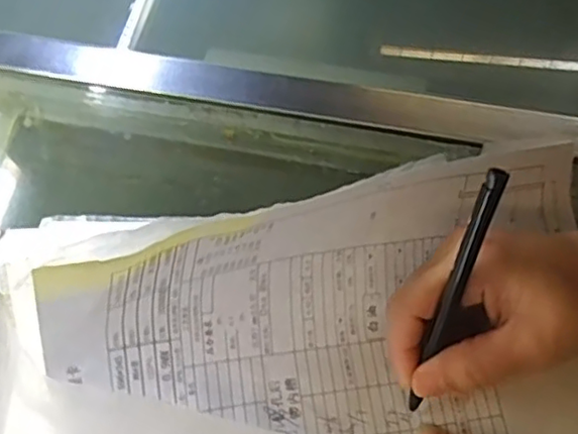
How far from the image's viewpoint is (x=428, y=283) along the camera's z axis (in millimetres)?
299

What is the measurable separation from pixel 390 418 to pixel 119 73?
28.6 cm

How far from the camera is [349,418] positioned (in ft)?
1.097

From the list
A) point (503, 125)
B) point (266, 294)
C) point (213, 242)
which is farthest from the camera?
point (503, 125)

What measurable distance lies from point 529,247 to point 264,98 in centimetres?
20.3

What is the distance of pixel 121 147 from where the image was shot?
0.423m

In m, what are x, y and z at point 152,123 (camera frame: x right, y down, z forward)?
(-0.090, -0.062, 0.426)

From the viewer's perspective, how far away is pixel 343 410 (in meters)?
0.336

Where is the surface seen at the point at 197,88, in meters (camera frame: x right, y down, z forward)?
(-0.061, -0.086, 0.430)

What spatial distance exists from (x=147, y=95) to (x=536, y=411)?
303 millimetres

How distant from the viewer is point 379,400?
0.339m

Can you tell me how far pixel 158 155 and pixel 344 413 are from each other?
0.199 metres

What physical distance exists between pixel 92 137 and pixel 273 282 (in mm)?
177

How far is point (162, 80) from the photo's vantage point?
0.436 m

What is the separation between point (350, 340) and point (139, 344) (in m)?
0.111

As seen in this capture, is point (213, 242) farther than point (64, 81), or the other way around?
point (64, 81)

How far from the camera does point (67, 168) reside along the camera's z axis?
16.48 inches

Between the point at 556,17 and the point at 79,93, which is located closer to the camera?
the point at 79,93

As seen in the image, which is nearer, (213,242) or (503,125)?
(213,242)

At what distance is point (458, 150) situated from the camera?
405 millimetres

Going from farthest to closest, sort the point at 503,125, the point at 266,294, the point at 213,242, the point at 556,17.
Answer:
the point at 556,17
the point at 503,125
the point at 266,294
the point at 213,242

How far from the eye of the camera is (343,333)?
13.70 inches

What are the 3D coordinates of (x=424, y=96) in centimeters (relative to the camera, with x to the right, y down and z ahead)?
(8.8, -7.9, 42.3)
